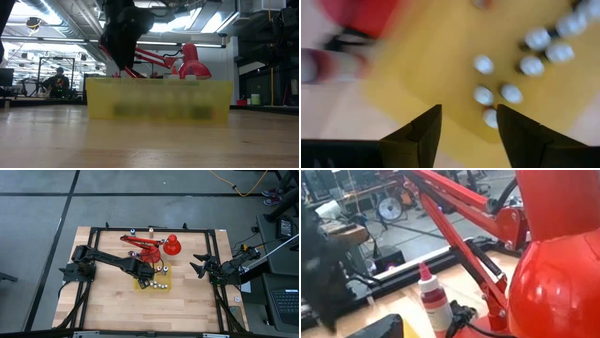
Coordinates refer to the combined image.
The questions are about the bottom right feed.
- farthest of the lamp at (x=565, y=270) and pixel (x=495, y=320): pixel (x=495, y=320)
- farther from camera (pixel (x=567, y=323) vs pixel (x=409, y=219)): pixel (x=409, y=219)
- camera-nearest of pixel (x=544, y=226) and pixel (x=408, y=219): pixel (x=544, y=226)
